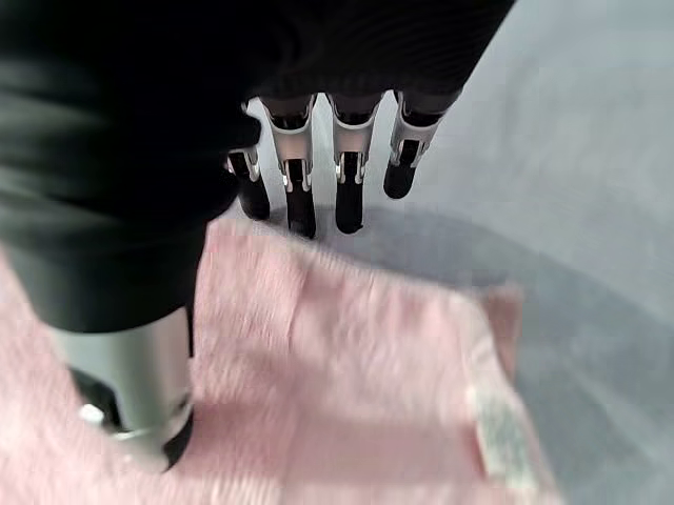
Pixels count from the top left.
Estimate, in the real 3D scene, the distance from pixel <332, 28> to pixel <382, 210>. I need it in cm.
Around 14.6 cm, point to point.
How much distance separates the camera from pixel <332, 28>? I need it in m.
I'd say 0.068 m.
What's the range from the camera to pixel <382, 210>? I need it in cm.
20.9 cm, roughly.
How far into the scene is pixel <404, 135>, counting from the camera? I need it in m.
0.128 m.
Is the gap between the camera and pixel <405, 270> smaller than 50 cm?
yes
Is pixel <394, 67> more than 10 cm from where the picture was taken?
no
